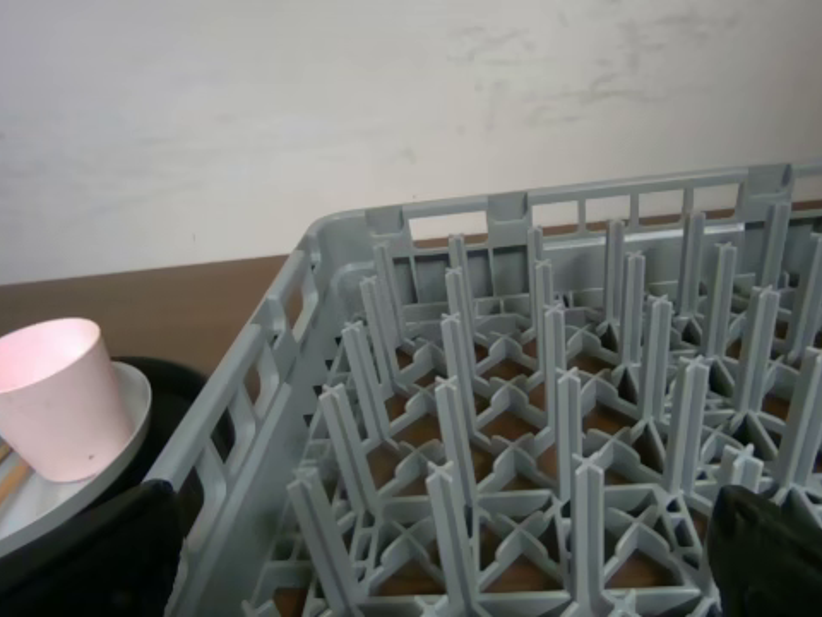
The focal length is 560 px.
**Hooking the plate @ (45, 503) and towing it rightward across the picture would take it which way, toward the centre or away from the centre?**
toward the centre

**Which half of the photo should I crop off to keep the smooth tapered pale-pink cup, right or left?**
right

